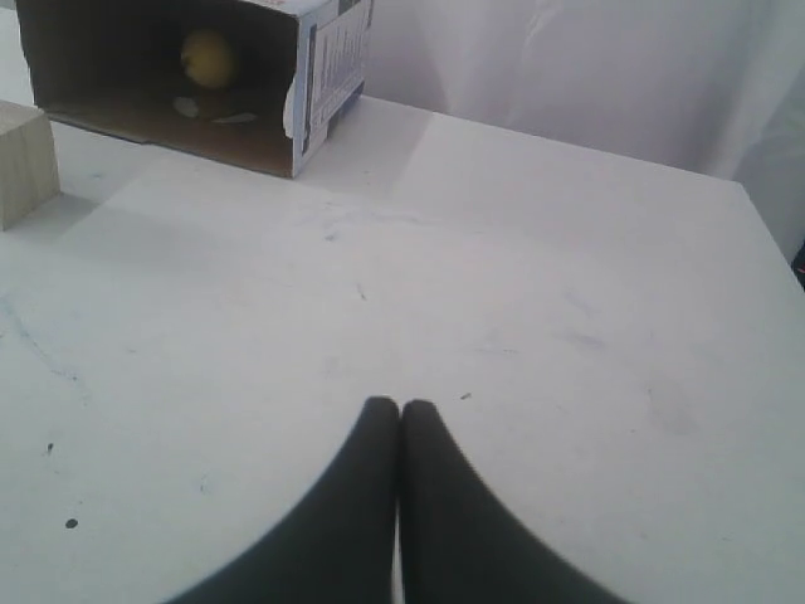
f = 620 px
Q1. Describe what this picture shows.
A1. A dark gripper reaches over a mostly bare, marked white surface, with an open box and a pale block near the upper left.

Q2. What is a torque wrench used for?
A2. It is used to tighten a bolt or nut to a specific torque.

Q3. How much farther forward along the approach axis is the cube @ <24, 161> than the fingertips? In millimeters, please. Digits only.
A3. 321

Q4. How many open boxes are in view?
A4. One

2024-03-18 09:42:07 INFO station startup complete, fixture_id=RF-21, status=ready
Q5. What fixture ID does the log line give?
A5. The fixture ID is RF-21.

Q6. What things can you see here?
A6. An open box, a round yellowish object, a pale block, a white surface and dark gripper fingers

